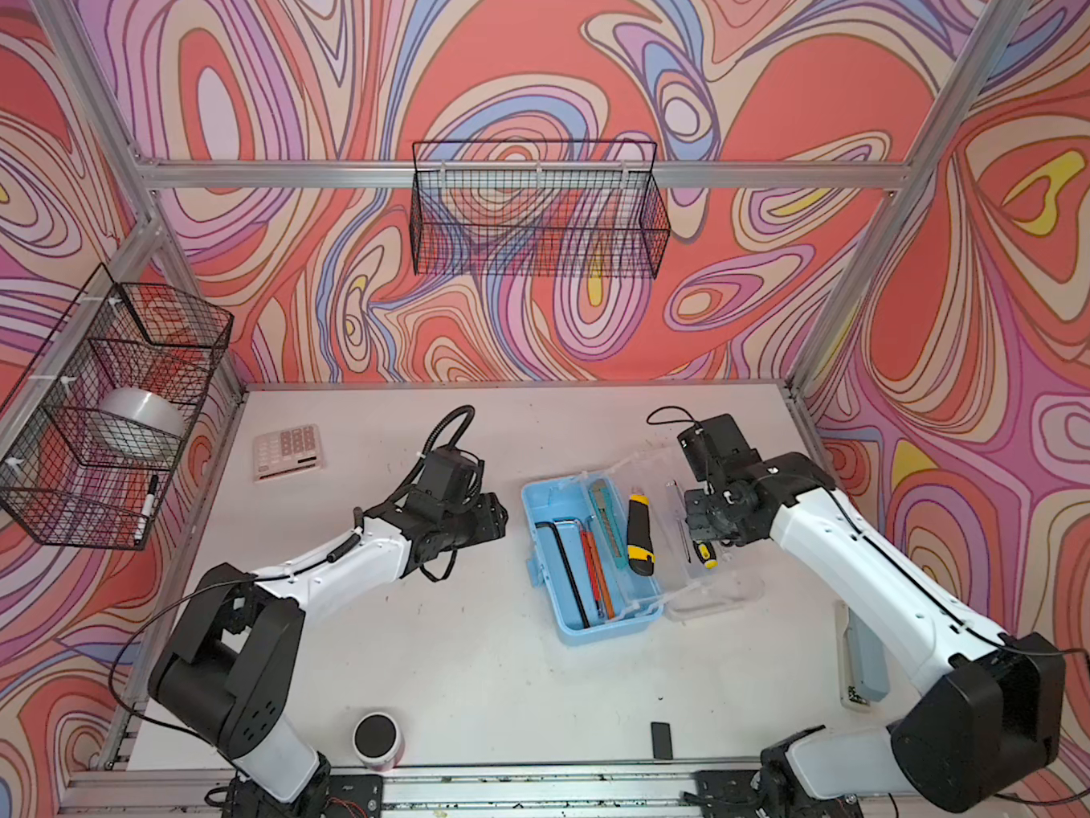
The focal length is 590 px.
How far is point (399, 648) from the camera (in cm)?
89.4
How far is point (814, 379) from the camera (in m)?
1.24
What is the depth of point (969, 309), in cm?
82.6
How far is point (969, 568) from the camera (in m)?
0.82
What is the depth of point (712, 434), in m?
0.65
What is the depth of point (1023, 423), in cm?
74.2
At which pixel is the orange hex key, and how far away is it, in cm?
(605, 591), 93.4 cm
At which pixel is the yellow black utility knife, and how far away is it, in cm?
(641, 560), 88.1 cm
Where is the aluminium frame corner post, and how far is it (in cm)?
(856, 295), 108.9 cm
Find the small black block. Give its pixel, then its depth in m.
(662, 742), 0.795 m
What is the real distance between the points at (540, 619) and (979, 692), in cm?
58.3
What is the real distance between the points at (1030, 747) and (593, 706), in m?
0.49
